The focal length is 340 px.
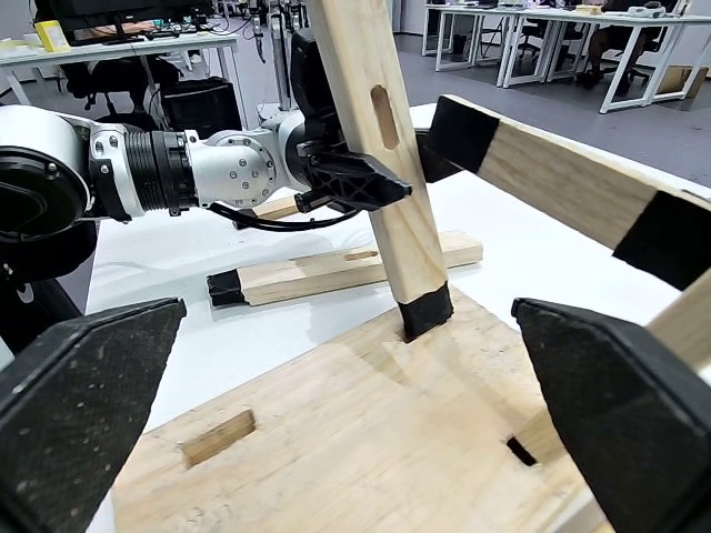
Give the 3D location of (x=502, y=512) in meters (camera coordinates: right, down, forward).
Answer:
(0.071, 0.104, 0.157)

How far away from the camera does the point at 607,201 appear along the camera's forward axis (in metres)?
0.143

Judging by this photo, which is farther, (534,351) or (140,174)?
(140,174)

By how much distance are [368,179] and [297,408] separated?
138 millimetres

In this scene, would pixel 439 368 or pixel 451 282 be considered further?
pixel 451 282

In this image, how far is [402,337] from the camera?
0.783 ft

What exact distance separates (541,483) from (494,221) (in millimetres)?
273

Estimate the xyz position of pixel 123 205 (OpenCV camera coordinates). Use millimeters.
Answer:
(-170, -62, 254)

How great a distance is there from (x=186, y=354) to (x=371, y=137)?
7.77 inches

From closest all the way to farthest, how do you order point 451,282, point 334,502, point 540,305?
point 540,305 < point 334,502 < point 451,282

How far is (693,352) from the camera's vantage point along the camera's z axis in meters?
0.101

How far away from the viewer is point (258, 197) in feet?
0.955

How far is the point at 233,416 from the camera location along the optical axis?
0.204 m

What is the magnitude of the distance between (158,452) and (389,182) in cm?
19.2

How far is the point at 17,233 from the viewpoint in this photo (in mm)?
224

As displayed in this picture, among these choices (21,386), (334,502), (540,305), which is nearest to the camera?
(21,386)

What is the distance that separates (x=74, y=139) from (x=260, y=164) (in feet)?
0.409

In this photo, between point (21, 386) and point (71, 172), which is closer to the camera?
point (21, 386)

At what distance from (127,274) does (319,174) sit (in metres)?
0.233

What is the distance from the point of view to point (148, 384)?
8.0cm

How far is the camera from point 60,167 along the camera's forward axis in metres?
0.215

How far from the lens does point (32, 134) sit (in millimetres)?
208

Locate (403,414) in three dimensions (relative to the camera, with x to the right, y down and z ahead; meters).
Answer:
(0.031, 0.073, 0.195)
